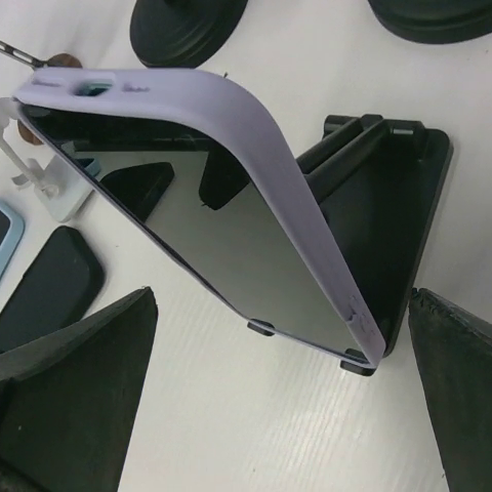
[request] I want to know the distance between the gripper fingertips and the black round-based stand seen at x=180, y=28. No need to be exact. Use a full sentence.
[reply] Right now, the black round-based stand seen at x=180, y=28 is 0.26 meters from the gripper tips.
